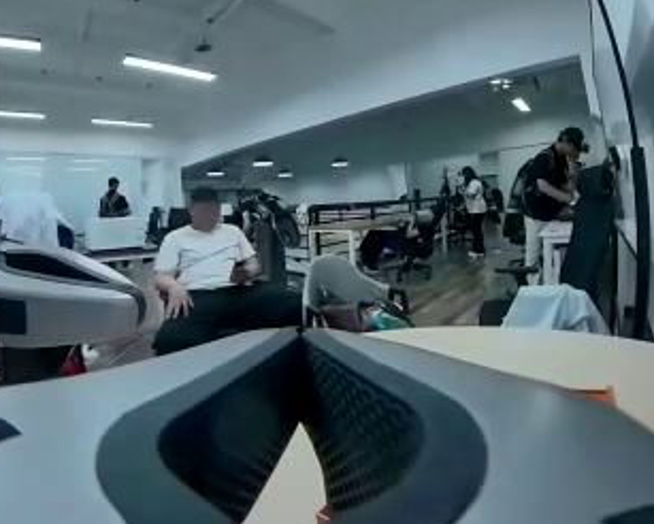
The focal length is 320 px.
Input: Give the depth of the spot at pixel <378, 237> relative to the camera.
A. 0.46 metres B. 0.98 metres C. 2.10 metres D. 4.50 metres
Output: D
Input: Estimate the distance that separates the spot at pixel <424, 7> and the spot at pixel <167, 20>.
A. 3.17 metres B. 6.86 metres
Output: A
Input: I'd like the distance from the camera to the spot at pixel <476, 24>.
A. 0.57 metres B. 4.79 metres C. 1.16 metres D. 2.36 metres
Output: D
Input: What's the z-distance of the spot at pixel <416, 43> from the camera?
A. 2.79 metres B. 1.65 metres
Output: A
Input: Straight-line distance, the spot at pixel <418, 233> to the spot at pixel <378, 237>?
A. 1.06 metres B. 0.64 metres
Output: B
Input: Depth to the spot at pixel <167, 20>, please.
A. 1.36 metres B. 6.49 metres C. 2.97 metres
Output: C
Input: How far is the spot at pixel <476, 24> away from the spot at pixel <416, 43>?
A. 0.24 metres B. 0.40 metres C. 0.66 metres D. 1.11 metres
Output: C
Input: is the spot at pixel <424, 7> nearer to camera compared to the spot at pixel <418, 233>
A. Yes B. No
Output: A
